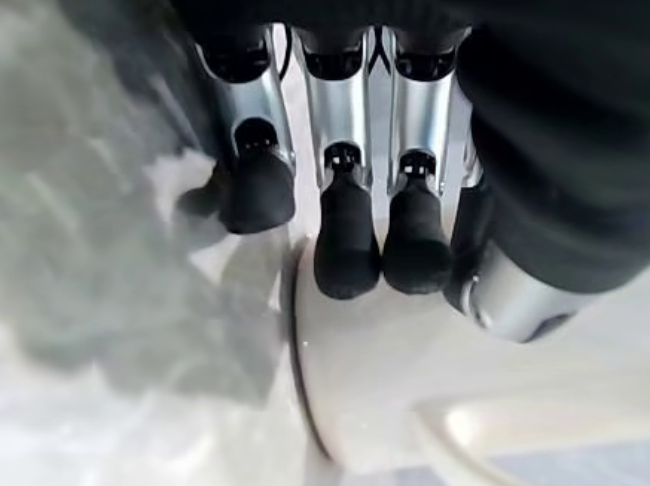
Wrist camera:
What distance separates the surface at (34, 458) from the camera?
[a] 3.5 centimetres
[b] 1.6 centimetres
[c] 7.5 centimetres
c
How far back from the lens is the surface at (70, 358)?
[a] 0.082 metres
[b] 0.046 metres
a
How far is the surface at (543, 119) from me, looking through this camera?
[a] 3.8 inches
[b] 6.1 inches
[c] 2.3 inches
c
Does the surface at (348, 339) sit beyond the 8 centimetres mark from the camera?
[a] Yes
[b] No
a
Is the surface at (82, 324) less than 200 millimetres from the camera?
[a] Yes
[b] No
a
